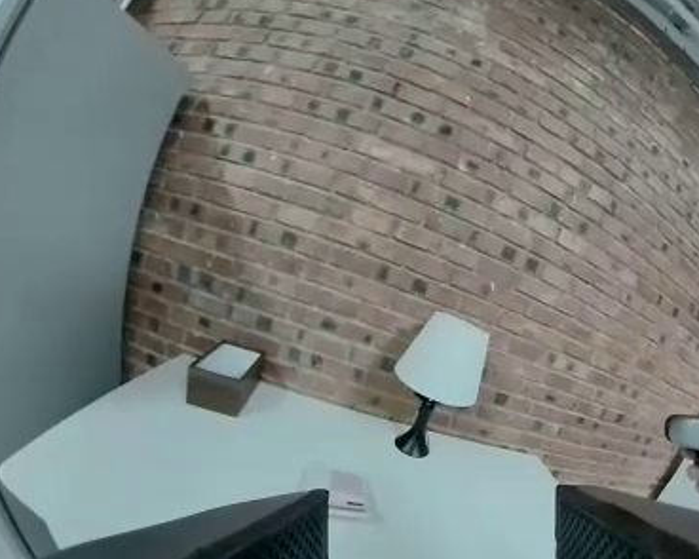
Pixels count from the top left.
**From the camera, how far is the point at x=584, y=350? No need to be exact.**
Roughly 26in.

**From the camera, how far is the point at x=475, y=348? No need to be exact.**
Roughly 23in.

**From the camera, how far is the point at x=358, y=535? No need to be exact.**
Roughly 14in.

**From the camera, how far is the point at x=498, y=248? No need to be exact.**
Roughly 28in.

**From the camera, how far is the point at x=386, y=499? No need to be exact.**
Roughly 18in.

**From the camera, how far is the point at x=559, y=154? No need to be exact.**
Roughly 27in.

